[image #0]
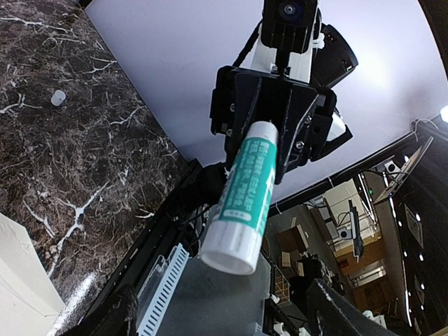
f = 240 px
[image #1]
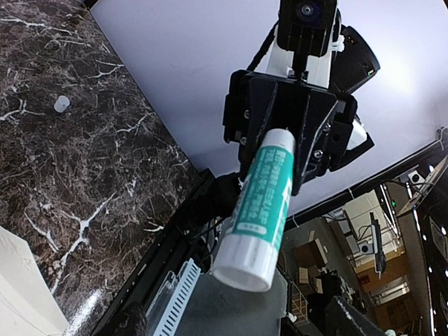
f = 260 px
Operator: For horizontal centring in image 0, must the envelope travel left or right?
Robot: right
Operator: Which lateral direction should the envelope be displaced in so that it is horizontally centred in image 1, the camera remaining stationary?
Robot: right
